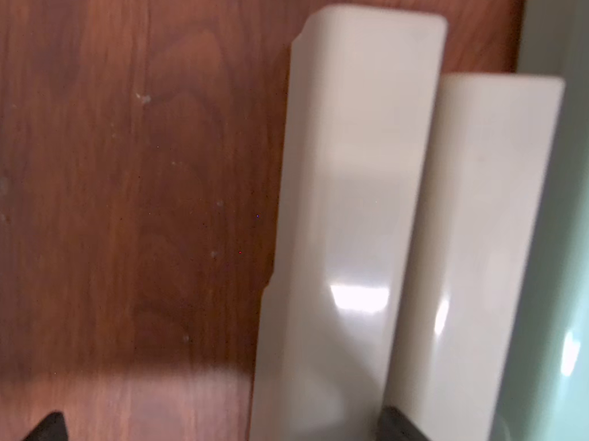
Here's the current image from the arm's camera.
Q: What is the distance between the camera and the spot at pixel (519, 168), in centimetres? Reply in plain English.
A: The camera is 9.5 centimetres from the spot at pixel (519, 168).
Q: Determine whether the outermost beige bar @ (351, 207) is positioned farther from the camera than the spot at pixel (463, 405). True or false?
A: false
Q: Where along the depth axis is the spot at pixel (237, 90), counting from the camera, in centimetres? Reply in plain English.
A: Roughly 10.4 centimetres.
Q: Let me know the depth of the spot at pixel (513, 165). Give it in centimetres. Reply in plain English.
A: Roughly 9.5 centimetres.
